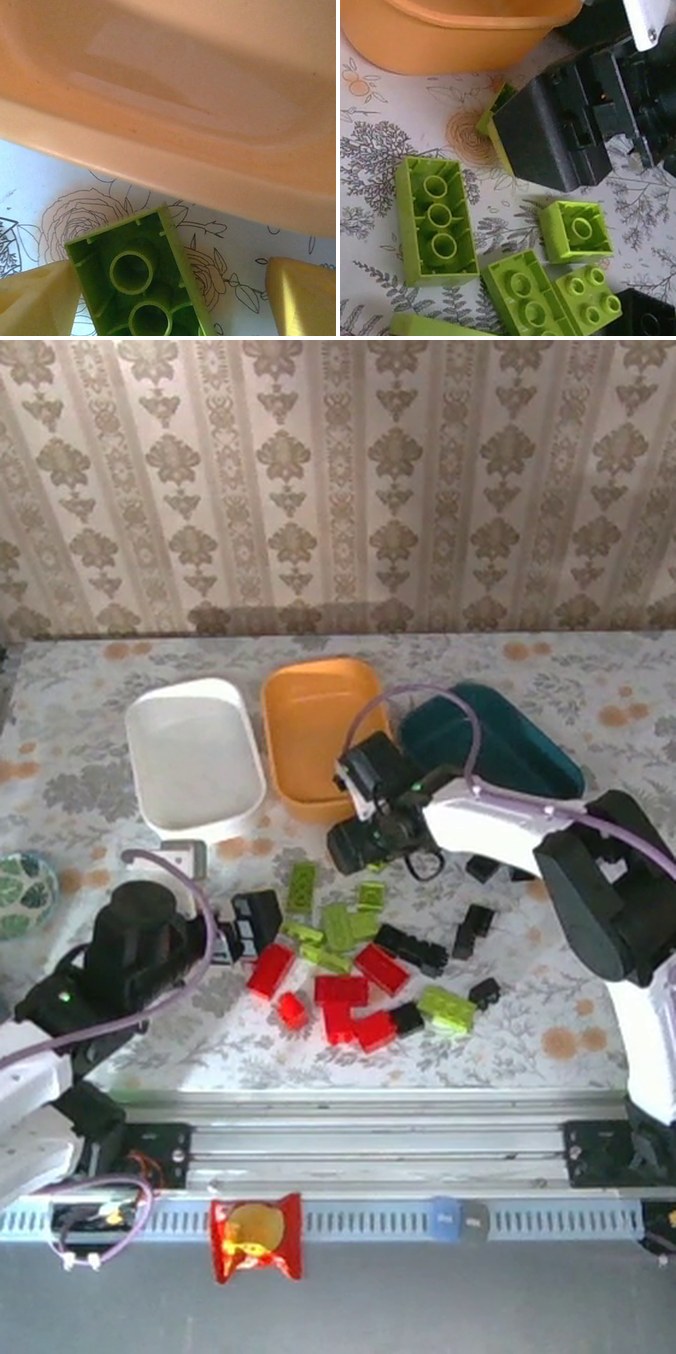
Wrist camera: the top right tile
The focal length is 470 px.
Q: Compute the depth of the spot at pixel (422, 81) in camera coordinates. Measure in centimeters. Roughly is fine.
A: Somewhere near 30 centimeters.
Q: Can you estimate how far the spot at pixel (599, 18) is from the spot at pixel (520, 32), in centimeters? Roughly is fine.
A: Straight line: 11 centimeters.
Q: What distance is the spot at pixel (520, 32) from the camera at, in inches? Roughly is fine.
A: It's roughly 11 inches from the lens.
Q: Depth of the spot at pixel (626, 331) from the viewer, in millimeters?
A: Somewhere near 259 millimeters.
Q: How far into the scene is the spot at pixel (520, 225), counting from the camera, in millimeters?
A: I'd estimate 283 millimeters.
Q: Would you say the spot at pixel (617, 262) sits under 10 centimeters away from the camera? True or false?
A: False.
